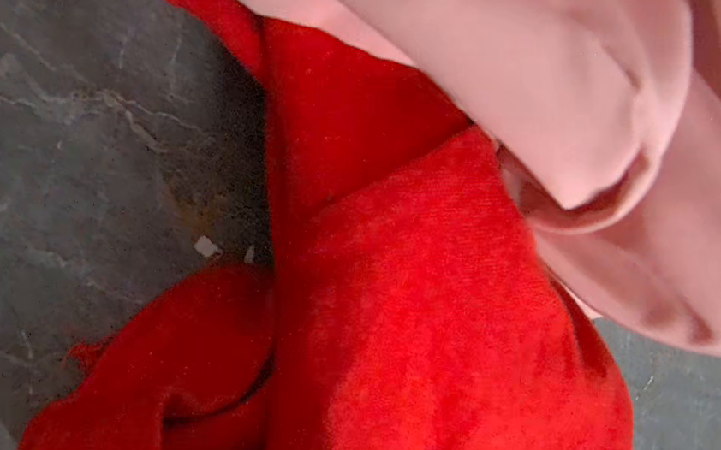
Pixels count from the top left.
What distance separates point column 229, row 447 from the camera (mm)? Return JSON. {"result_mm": 101}
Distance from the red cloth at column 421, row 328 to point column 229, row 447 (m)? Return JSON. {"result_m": 0.040}
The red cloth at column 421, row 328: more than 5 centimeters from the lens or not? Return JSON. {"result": true}
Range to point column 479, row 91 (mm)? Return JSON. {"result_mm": 105}
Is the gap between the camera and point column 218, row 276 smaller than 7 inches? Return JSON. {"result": true}
